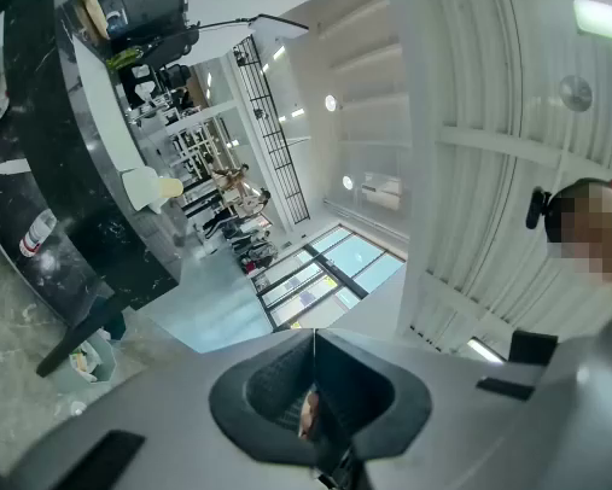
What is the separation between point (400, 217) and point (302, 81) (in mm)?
6369

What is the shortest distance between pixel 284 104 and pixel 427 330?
870.5cm

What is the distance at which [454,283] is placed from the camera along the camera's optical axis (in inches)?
79.83

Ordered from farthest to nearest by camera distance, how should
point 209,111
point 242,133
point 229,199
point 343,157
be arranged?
point 343,157 > point 242,133 > point 209,111 > point 229,199

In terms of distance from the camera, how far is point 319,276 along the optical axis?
19.970 ft

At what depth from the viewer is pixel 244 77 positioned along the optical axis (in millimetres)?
4864

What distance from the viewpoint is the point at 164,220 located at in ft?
1.68

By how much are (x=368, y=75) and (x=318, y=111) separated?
2.43 metres

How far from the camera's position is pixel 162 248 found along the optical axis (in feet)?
1.34

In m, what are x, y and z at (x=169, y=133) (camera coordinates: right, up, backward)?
(-4.154, 3.334, -4.247)

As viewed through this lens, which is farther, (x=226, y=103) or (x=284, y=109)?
(x=284, y=109)

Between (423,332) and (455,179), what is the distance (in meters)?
3.32

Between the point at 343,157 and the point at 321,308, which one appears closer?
the point at 321,308

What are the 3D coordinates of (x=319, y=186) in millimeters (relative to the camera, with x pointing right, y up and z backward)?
(580, 2589, -7789)

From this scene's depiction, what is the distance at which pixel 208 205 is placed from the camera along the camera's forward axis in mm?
2898

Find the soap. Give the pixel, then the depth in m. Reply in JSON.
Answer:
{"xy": [172, 188], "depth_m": 0.439}

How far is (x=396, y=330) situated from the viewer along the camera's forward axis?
12.254ft

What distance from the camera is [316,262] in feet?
21.28
